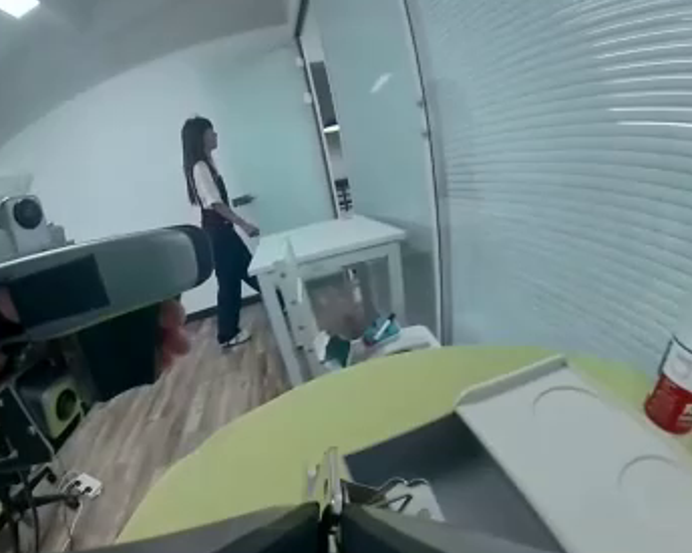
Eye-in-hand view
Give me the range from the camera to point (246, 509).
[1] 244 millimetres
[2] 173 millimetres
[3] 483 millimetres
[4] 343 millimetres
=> [1] 244 millimetres
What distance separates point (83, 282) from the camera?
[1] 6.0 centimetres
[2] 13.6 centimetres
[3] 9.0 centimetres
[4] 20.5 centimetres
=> [3] 9.0 centimetres
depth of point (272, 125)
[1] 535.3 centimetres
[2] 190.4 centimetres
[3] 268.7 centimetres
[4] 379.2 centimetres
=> [3] 268.7 centimetres
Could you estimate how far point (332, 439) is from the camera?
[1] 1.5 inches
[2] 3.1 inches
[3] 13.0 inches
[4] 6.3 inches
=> [3] 13.0 inches
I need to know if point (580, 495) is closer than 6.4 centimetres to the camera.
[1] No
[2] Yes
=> [1] No
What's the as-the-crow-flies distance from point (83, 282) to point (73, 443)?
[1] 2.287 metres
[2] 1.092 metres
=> [1] 2.287 metres
